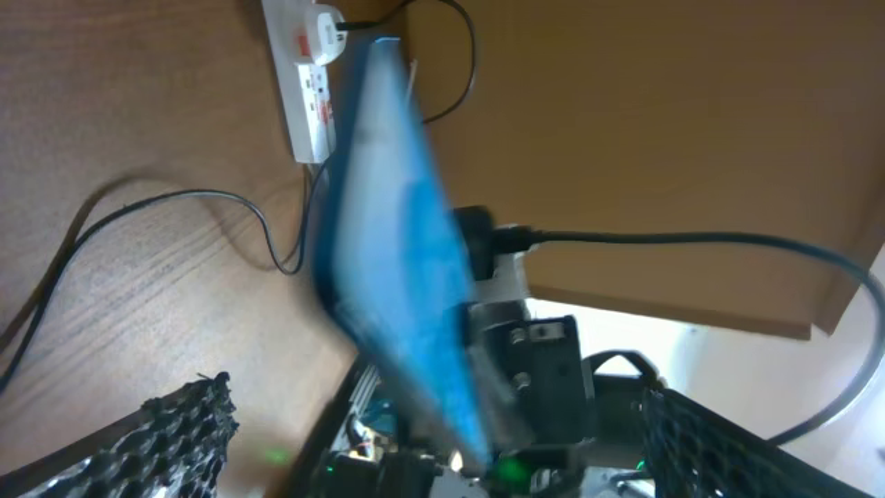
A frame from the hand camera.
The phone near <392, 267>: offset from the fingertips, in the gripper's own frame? 1.0 centimeters to the left, then 2.8 centimeters up, then 1.0 centimeters forward.
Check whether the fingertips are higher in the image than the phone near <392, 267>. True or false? False.
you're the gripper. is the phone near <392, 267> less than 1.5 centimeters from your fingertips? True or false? False.
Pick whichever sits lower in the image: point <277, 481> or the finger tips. Point <277, 481>.
